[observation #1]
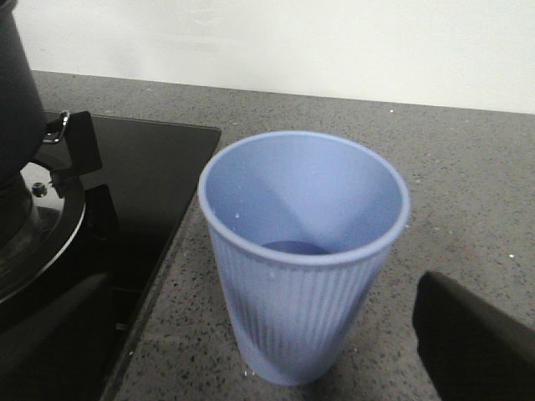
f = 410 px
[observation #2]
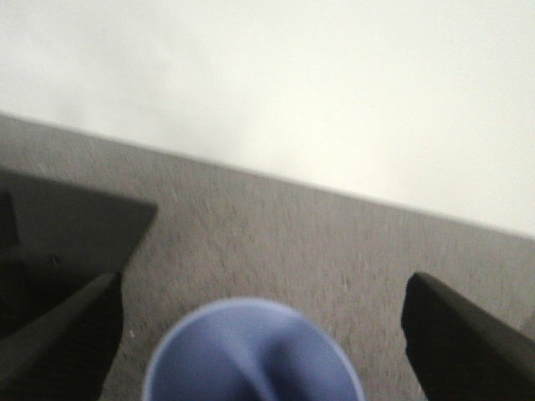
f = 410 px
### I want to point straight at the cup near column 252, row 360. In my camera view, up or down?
down

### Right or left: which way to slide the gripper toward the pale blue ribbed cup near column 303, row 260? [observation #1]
right

